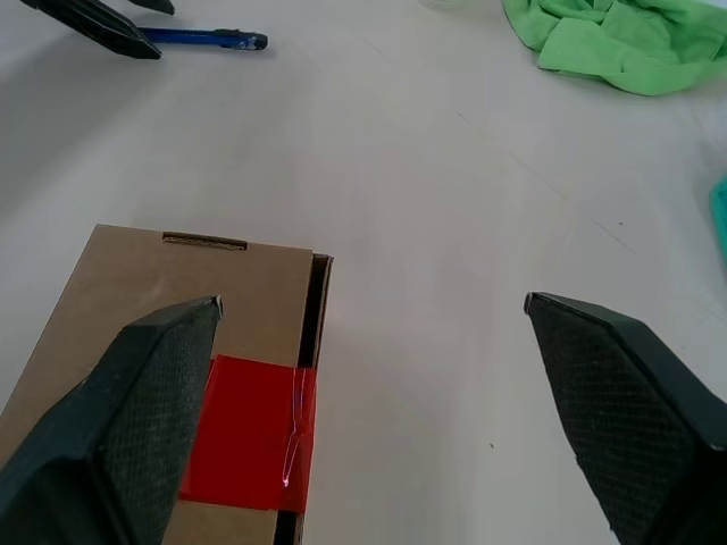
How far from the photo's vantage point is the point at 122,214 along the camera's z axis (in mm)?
256

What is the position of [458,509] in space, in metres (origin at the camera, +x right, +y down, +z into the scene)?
(0.043, 0.102, 0.190)

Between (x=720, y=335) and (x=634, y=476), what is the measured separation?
26.1 centimetres

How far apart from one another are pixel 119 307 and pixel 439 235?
180 millimetres

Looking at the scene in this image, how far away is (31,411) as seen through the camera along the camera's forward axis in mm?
141

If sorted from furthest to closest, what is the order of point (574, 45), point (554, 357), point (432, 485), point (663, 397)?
point (574, 45)
point (432, 485)
point (554, 357)
point (663, 397)

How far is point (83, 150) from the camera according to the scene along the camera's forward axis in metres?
0.279

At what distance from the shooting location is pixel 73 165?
0.891 ft

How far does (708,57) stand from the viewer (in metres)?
0.426

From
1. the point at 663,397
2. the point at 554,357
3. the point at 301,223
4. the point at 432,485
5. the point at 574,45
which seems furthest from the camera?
the point at 574,45

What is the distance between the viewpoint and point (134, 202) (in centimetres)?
26.1

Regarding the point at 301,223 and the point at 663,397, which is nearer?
the point at 663,397

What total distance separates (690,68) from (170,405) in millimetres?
512

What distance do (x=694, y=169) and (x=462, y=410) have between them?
292 millimetres

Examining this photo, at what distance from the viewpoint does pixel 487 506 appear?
18.9 cm

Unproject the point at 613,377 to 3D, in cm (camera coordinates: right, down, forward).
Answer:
(4.1, 1.7, 7.1)

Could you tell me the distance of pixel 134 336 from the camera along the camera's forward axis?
0.238 ft

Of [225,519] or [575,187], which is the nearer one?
[225,519]

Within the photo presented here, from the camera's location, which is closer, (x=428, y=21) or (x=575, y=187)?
(x=575, y=187)

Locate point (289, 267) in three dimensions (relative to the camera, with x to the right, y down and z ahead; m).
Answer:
(-0.027, -0.002, 0.182)

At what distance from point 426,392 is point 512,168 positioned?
0.606 feet

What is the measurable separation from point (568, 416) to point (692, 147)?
1.271 feet

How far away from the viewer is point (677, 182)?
0.335 meters
